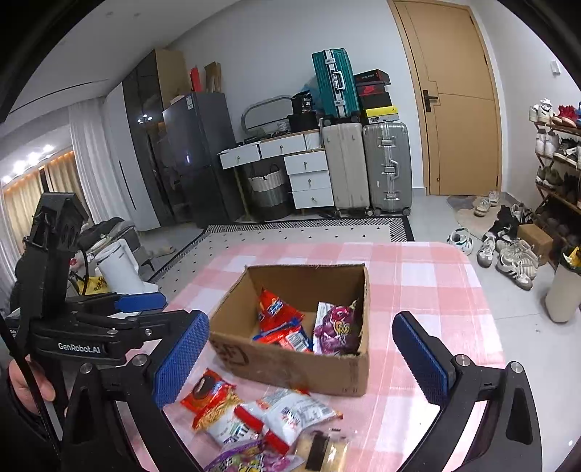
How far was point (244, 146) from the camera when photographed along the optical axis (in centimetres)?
200.2

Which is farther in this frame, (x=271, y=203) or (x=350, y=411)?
(x=271, y=203)

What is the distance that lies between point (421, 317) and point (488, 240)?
136.3 cm

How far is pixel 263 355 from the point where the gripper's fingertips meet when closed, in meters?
0.16

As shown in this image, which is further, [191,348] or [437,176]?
[437,176]

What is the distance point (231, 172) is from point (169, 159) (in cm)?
92.6

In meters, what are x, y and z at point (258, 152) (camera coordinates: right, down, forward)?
(-0.408, -0.968, 2.017)

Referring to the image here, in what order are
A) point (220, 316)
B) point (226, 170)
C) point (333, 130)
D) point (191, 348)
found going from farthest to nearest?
point (226, 170)
point (333, 130)
point (220, 316)
point (191, 348)

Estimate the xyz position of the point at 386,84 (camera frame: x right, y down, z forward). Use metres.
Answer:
(0.840, -1.611, 1.599)

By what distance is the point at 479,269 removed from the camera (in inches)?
41.33

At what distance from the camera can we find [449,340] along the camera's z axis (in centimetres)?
28.6

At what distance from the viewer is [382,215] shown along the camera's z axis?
2041mm

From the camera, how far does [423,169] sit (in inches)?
80.44

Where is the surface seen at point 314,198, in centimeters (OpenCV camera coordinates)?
(14.5, -52.4, 220.5)

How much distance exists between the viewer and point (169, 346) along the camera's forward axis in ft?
0.24

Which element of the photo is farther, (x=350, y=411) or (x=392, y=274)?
(x=392, y=274)

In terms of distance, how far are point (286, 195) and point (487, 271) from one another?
2.02 metres

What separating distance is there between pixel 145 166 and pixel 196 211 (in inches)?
47.70

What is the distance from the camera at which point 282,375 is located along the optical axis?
26.2 cm

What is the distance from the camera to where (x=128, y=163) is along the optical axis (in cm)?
249.2

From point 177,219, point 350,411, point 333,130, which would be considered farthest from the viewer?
point 177,219

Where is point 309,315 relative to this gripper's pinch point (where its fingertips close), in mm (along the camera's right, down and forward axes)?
(16, 86, 282)

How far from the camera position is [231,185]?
7.890 ft

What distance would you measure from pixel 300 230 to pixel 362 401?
1932mm

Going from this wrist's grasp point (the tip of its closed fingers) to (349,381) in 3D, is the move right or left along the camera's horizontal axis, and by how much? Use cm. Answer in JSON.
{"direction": "right", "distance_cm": 5.7}

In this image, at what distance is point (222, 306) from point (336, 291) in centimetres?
19.1

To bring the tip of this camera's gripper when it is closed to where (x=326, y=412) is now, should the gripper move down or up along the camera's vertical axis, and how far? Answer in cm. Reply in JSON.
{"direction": "down", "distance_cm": 15.6}
